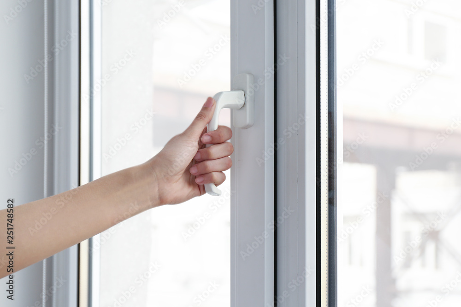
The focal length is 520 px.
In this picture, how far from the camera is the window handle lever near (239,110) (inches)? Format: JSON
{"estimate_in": 25.6}
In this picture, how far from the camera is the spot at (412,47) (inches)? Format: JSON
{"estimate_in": 21.0}
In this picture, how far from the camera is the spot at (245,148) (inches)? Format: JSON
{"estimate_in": 25.5}
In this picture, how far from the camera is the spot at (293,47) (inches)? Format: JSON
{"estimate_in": 24.1}
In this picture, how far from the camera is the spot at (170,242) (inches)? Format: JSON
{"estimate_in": 31.6}
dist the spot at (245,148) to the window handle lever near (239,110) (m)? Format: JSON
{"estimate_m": 0.049}
